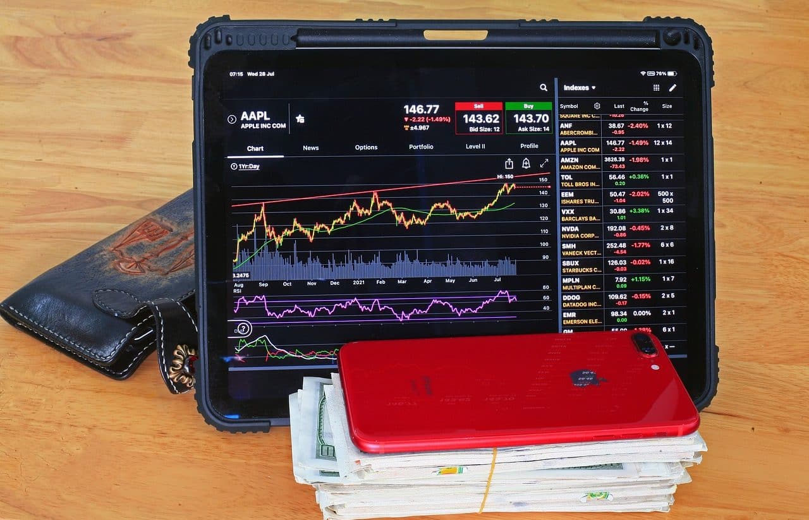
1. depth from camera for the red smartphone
537 mm.
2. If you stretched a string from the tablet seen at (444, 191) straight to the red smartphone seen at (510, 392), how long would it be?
107 mm.
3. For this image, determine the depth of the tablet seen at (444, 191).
579 mm.
